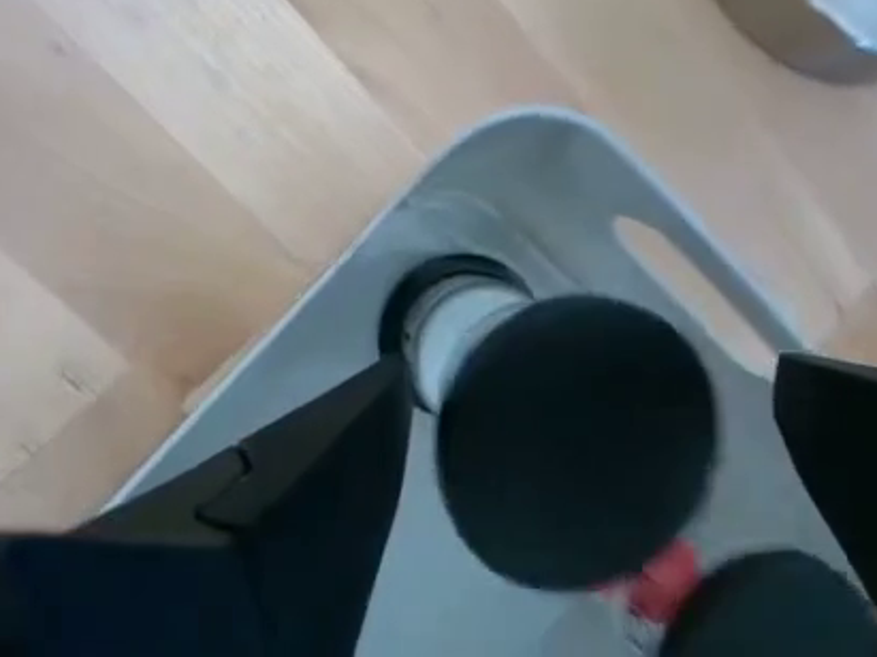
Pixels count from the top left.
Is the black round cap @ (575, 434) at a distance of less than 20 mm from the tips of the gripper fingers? Yes.
